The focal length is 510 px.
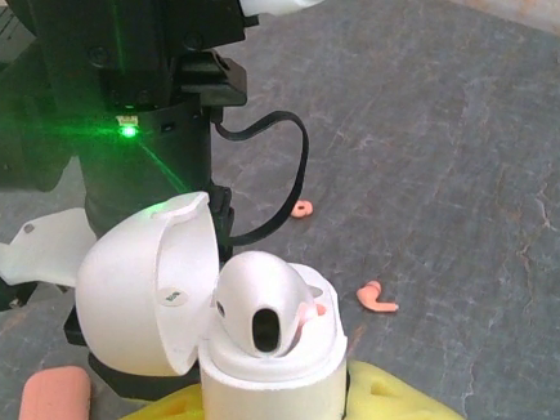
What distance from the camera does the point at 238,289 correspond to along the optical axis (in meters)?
0.066

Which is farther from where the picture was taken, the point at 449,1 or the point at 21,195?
the point at 449,1

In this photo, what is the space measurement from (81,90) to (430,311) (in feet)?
1.045

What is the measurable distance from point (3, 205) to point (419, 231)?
398 mm

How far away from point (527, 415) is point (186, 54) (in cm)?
31.6

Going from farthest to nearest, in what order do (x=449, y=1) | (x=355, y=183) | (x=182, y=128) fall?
(x=449, y=1) → (x=355, y=183) → (x=182, y=128)

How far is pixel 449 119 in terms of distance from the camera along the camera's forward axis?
0.562m

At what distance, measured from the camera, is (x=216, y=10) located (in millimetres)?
148

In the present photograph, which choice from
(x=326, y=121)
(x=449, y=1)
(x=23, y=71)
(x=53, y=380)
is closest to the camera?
(x=23, y=71)

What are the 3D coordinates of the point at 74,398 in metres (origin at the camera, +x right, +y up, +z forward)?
(-0.138, -0.126, 0.331)

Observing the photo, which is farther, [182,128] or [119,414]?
[119,414]

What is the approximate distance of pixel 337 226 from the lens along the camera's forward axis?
457 millimetres

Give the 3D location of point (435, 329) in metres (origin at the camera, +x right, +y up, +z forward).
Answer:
(0.117, -0.089, 0.381)

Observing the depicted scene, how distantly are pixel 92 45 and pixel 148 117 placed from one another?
3.5 cm

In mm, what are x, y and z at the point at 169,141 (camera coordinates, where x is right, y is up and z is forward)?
(-41, 26, 187)

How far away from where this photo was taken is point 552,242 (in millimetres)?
436

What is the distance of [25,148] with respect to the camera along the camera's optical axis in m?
0.180

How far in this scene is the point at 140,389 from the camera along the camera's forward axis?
0.873 feet

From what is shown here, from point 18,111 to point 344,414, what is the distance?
155mm

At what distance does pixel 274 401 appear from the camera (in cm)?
6.3

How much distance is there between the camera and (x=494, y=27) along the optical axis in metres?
0.707

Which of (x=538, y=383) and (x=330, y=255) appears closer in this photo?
(x=538, y=383)

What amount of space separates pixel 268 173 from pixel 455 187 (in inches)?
7.11
